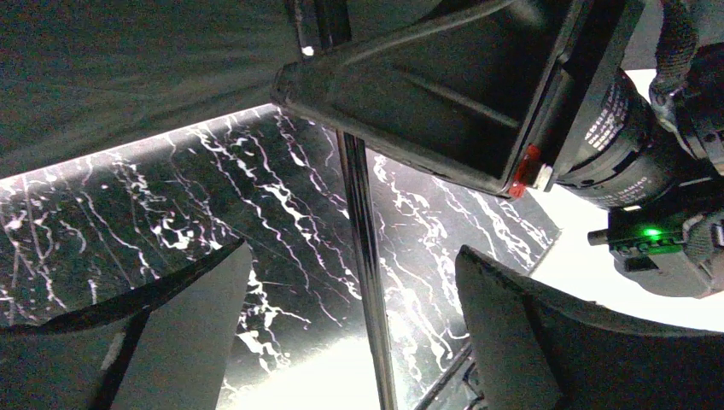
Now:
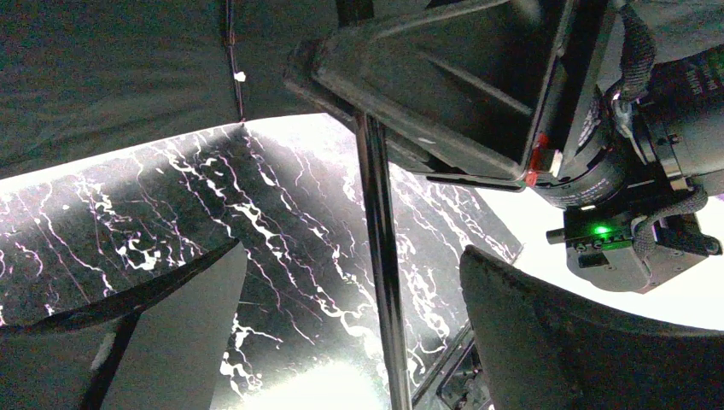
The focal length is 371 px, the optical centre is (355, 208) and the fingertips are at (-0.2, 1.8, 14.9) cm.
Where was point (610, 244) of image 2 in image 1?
[658, 248]
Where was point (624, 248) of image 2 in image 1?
[673, 253]
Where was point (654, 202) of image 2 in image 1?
[710, 203]
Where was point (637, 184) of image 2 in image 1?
[690, 182]
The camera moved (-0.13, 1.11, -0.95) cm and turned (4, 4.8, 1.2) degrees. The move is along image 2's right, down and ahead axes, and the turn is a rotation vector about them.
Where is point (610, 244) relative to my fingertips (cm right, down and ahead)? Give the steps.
In image 1: (658, 248)
Lens distortion: small
With the camera's turn undone = (658, 248) rotated by (-4, -4.8, -1.2) degrees = (613, 265)
Disparity in y = 265 - 244 = 21 px
Pixels from centre = 265 - 208 = 57 px
Depth = (focal length * move down - pixels from centre * move ahead) / disparity = (371 * 1.11 - 57 * (-0.95)) / 21 = (411.81 - (-54.15)) / 21 = 465.96 / 21 = 22.2 cm
Right of the camera ~ 15.5 cm
Down from the camera ~ 2.2 cm
Offset = (right, down, depth) - fingertips = (15.5, 2.2, 22.2) - (-0.2, 1.8, 14.9) = (15.7, 0.4, 7.3) cm
Between the fingers? no
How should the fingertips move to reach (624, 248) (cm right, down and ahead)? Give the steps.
In image 1: (673, 253)
Lens distortion: small
With the camera's turn undone = (673, 253) rotated by (-4, -4.8, -1.2) degrees = (626, 270)
Disparity in y = 270 - 248 = 22 px
Pixels from centre = 270 - 208 = 62 px
Depth = (focal length * move down - pixels from centre * move ahead) / disparity = (371 * 1.11 - 62 * (-0.95)) / 22 = (411.81 - (-58.9)) / 22 = 470.71 / 22 = 21.4 cm
Right of the camera ~ 15.8 cm
Down from the camera ~ 2.4 cm
Offset = (right, down, depth) - fingertips = (15.8, 2.4, 21.4) - (-0.2, 1.8, 14.9) = (16.0, 0.6, 6.5) cm
Between the fingers? no
